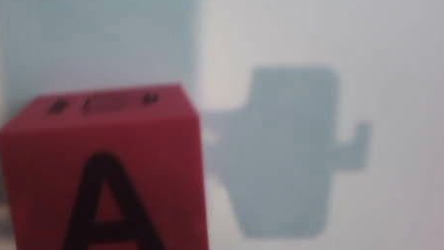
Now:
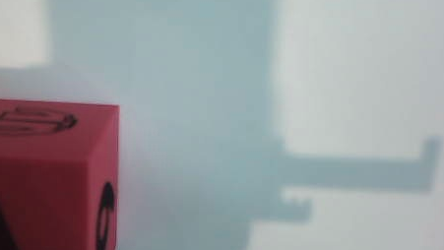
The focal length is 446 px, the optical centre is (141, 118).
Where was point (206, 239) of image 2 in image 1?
hidden
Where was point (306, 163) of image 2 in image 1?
hidden
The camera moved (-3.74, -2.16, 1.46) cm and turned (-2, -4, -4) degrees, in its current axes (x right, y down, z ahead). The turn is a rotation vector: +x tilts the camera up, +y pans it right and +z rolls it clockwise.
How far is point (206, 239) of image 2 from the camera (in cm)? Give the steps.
Same point in image 1: hidden, so can't triangulate
Estimated depth: about 15.5 cm
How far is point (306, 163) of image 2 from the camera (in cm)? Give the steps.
Same point in image 1: hidden, so can't triangulate
Estimated depth: about 14.4 cm
